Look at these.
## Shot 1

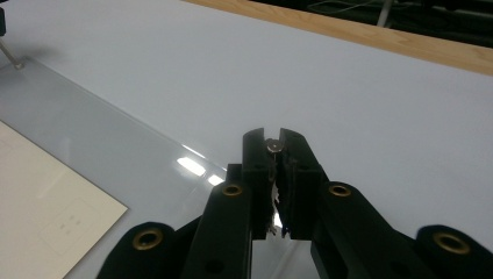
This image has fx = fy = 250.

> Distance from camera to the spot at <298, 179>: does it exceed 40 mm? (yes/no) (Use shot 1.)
yes
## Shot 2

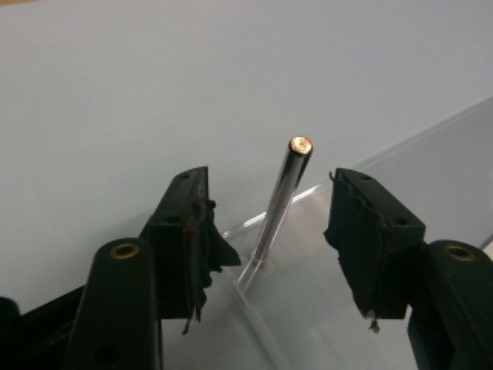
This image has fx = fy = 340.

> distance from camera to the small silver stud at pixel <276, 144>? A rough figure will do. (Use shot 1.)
~99 mm
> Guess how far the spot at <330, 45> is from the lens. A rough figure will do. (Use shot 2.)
~230 mm
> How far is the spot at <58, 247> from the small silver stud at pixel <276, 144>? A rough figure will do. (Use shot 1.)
~134 mm
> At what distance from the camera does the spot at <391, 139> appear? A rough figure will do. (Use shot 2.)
~187 mm
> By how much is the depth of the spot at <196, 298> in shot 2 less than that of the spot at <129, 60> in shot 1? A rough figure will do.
187 mm
